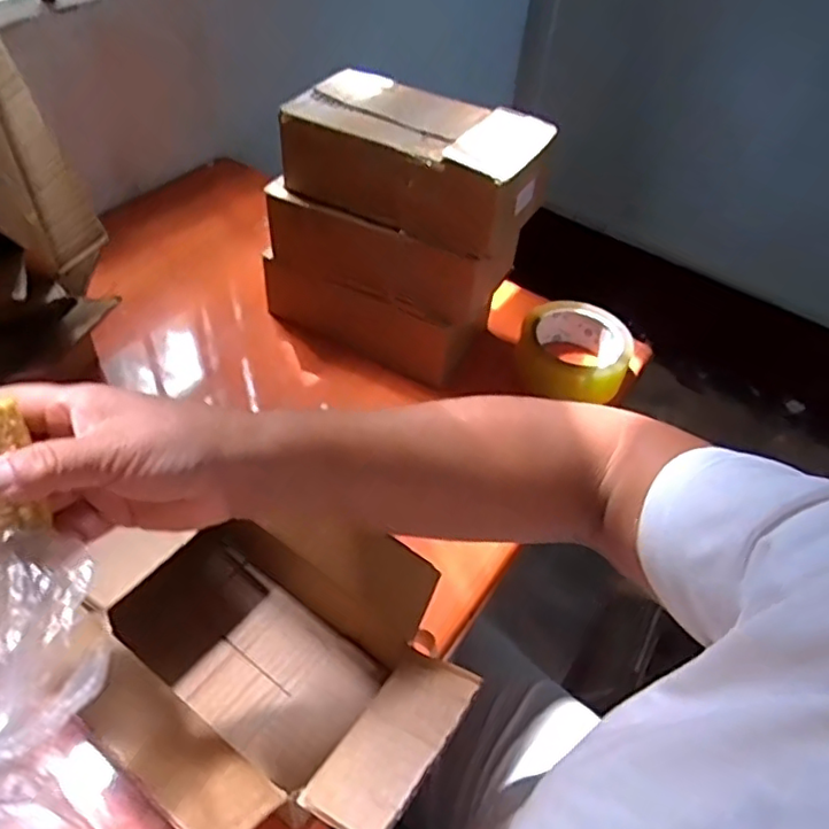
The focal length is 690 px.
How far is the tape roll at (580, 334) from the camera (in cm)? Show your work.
Edge pixels: (515, 352), (634, 352)
True size ≈ 11.8 cm
Size in the image = 634 - 515 = 119 px
Distance = focal length · true size / size in the image = 690 · 11.8 / 119 = 68.4 cm
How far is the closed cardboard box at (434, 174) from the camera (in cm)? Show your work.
Edge pixels: (278, 117), (544, 185)
True size ≈ 23.8 cm
Size in the image = √((544 - 278)² + (185 - 117)²) = 275 px
Distance = focal length · true size / size in the image = 690 · 23.8 / 275 = 59.7 cm
